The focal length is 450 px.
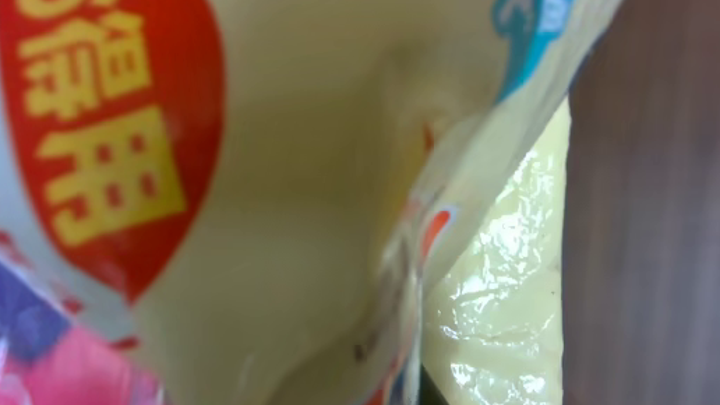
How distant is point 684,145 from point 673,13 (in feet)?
0.102

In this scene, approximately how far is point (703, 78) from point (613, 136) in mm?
23

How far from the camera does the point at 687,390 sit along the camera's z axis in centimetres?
11.4

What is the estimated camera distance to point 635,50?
0.109m

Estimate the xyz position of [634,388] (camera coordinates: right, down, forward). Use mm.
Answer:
(69, 47, 117)

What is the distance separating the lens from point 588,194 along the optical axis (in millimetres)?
114

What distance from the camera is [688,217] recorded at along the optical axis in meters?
0.110

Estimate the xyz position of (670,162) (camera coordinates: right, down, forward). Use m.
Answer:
(0.074, -0.010, 0.110)

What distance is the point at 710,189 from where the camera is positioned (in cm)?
10.9

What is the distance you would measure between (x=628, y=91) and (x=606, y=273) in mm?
45

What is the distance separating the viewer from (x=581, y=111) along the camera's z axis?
113mm

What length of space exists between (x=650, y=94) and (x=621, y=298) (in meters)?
0.050

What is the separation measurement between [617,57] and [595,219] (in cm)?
4.0

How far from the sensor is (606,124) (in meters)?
0.112

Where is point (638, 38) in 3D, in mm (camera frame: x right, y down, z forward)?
(66, -39, 109)

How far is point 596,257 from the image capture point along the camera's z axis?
4.54 inches

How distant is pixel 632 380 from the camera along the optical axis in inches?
4.59

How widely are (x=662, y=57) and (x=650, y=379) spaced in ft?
0.257
